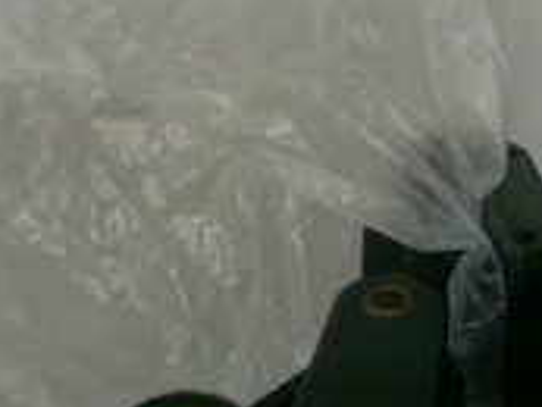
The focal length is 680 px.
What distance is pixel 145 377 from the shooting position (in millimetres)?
103

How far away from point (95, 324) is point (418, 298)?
0.169 ft

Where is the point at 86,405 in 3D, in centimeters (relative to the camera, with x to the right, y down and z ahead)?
(-2.5, 2.8, 10.6)

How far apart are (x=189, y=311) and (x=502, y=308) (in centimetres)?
4.5

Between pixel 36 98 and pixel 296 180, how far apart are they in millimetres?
44

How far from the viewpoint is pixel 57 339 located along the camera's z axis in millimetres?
105

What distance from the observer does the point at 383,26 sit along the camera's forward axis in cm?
10.7

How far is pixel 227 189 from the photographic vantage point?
0.106m

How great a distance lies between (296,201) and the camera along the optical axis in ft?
0.339

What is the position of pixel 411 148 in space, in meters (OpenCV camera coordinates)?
(0.020, -0.008, 0.095)

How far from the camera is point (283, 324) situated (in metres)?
0.102

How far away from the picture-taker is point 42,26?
118 mm

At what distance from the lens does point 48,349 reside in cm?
10.6

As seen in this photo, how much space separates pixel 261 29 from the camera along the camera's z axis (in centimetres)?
11.4

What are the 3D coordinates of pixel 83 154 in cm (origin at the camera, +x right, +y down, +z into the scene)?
(-2.8, -0.8, 11.1)

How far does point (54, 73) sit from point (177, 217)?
0.032m
